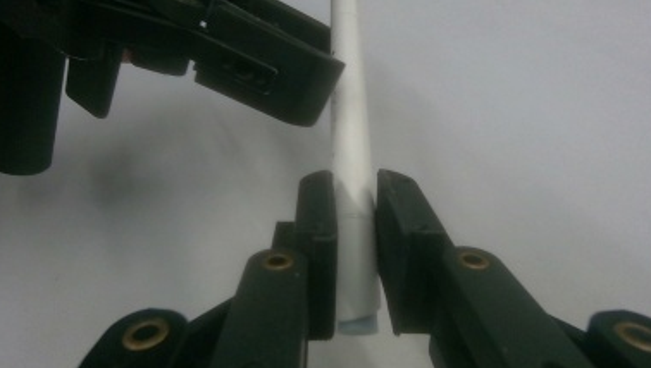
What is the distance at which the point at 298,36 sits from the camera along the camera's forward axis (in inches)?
6.54

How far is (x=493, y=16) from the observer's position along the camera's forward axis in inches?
11.24

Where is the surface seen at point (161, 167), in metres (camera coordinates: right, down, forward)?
(-0.091, -0.009, 0.205)

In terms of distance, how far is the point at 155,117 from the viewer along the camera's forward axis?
0.234 metres

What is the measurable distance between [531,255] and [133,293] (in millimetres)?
167

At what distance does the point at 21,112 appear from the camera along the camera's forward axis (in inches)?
6.14

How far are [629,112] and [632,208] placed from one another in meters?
0.071

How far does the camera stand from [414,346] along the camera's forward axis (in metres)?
0.135

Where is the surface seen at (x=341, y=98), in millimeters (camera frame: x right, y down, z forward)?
(5, -27, 116)

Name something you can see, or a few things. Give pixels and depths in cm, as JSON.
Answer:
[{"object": "marker", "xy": [350, 110], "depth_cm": 10.8}]

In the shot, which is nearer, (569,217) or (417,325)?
(417,325)

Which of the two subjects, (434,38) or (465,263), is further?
(434,38)

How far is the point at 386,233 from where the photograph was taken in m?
0.081

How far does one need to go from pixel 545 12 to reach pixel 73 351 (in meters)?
0.358

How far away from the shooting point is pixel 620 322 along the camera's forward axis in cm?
5.7

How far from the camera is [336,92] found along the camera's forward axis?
0.408 feet

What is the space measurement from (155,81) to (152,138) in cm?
6.3
